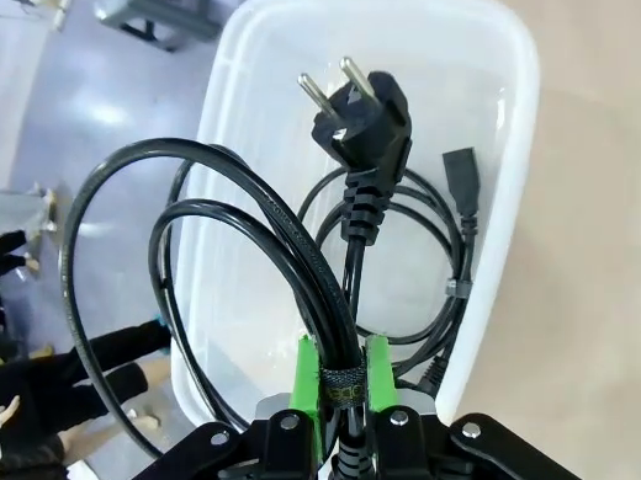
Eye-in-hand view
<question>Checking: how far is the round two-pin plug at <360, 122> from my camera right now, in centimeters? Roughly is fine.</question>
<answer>I'd say 15 cm.</answer>
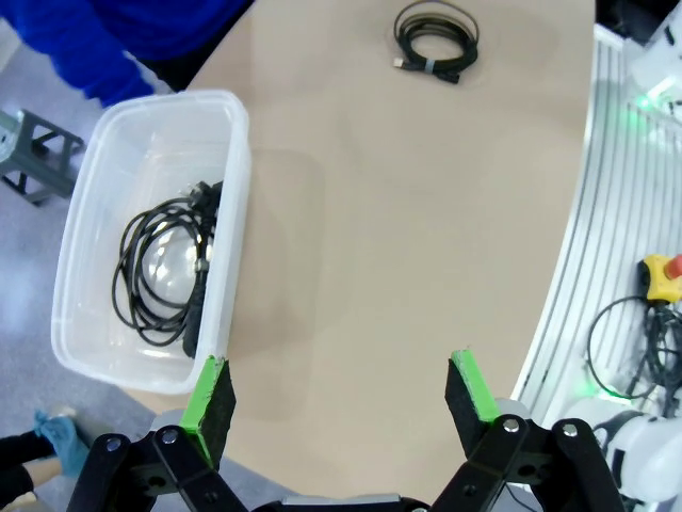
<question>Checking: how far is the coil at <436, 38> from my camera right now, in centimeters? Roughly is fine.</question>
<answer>I'd say 53 cm.</answer>
